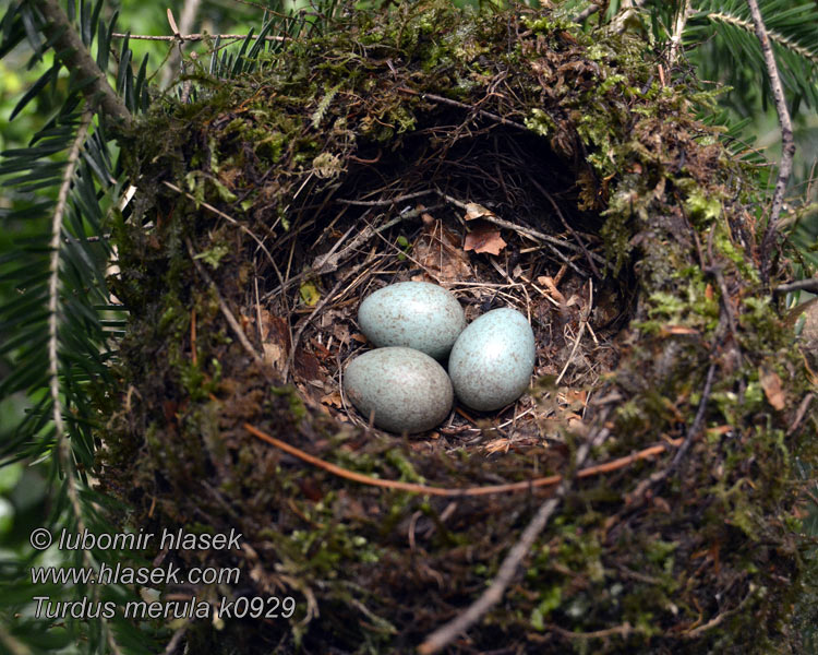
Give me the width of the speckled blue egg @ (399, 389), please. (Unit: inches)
0.9 inches
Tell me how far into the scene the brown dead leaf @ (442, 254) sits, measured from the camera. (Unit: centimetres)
25.8 centimetres
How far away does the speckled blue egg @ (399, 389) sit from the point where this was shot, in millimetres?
224 millimetres
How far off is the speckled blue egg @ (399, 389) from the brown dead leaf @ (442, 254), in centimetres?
5.3 centimetres
